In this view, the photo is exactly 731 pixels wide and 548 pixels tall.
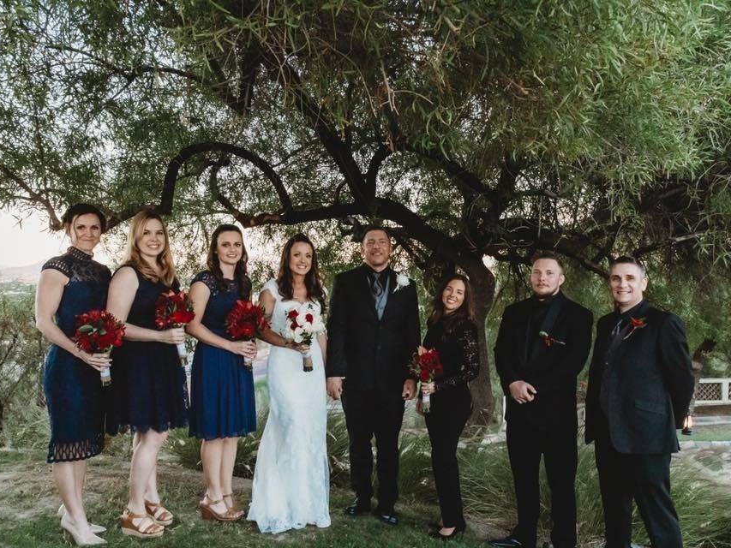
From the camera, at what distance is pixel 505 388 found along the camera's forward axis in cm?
433

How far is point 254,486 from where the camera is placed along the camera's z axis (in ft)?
14.8

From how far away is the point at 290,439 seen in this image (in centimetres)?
447

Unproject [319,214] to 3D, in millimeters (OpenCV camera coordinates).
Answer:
(-542, -700, 7185)

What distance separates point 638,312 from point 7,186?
6008 millimetres

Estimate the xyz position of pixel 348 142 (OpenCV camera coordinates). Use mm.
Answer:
(-188, -1452, 6742)

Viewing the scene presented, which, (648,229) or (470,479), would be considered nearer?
(470,479)

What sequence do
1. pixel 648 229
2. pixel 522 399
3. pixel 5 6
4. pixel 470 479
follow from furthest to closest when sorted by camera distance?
1. pixel 648 229
2. pixel 470 479
3. pixel 522 399
4. pixel 5 6

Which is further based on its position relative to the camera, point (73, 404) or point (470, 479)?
point (470, 479)

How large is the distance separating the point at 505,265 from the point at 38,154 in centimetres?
638

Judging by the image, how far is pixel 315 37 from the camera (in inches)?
122

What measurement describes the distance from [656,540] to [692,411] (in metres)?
0.84

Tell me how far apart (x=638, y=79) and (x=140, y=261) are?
11.0ft

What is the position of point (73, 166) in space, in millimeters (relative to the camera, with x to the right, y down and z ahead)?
(-3002, -1106, 6323)

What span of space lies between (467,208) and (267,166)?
2.33 metres

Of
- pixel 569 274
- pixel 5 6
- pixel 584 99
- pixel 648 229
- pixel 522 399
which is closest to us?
pixel 5 6

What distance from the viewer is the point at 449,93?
3437mm

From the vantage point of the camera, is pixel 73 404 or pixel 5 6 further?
pixel 73 404

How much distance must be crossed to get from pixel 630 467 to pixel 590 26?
264 cm

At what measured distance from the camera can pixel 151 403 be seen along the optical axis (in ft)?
13.4

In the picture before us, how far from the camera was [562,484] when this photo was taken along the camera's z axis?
409 centimetres

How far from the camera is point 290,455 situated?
14.6ft

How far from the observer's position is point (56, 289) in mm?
3856
